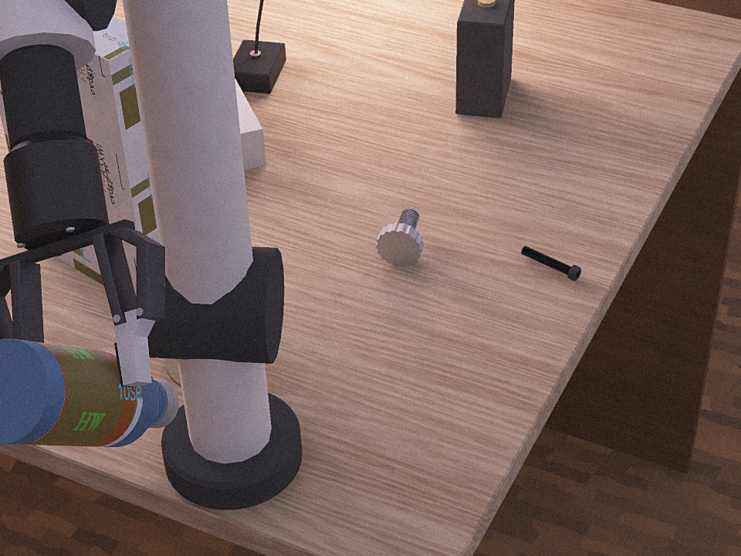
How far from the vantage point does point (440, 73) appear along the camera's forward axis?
1753 millimetres

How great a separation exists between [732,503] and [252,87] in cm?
111.8

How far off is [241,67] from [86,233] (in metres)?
0.932

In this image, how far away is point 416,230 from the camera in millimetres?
1453

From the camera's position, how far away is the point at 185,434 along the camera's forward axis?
1.252 m

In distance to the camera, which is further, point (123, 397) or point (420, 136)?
point (420, 136)

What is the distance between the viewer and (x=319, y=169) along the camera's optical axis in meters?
1.607

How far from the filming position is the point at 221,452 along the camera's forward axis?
1216mm

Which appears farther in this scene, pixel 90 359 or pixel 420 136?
pixel 420 136

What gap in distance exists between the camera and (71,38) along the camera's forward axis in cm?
83.9

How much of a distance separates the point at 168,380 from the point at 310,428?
15.3 cm

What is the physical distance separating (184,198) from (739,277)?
6.258ft

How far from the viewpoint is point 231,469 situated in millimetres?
1219

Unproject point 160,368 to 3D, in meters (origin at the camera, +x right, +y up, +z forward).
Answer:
(-0.201, -0.087, 1.367)

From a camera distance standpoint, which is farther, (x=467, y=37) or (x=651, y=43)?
(x=651, y=43)

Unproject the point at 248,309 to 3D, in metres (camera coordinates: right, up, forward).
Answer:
(-0.095, -0.024, 1.104)

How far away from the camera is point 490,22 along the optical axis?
159.8 centimetres
